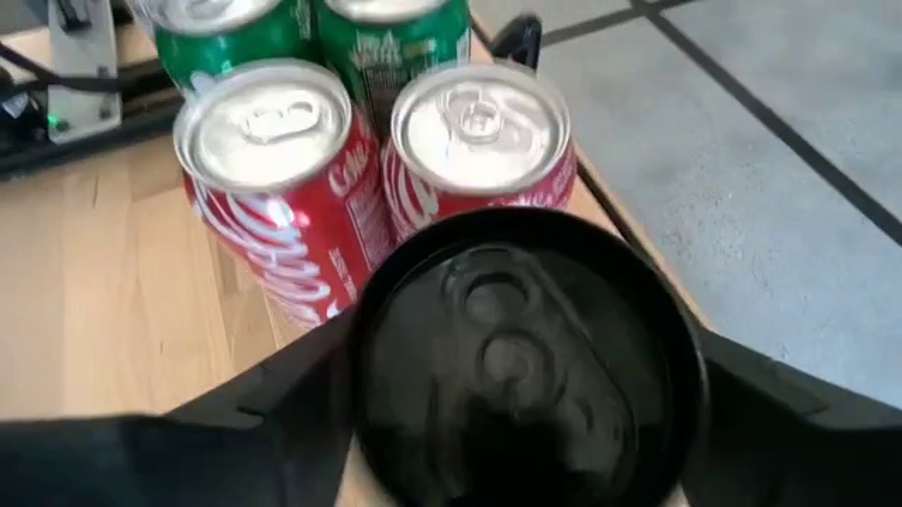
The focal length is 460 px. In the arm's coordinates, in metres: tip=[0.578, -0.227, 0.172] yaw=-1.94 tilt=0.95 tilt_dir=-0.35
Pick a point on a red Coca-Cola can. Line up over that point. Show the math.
Red Coca-Cola can: at (276, 145)
Spot straight below the gripper: (494, 330)
Gap right in the picture ≈ -0.065 m
Gap up in the picture ≈ 0.061 m
Picture right, in the arm's axes = (cos(yaw), sin(yaw)) = (cos(-1.94), sin(-1.94)) = (-0.361, -0.933)
Picture up, in the arm's axes = (-sin(yaw), cos(yaw)) = (0.933, -0.361)
Move = gap right × picture right + gap up × picture up = -0.065 × (-0.361, -0.933) + 0.061 × (0.933, -0.361) = (0.080, 0.039) m
Goal = tip + move = (0.578, -0.227) + (0.080, 0.039) = (0.658, -0.188) m
Distance to move = √(0.080² + 0.039²) = 0.089 m
Lined up already (within 0.02 m)? 0.089 ≥ 0.02, so no
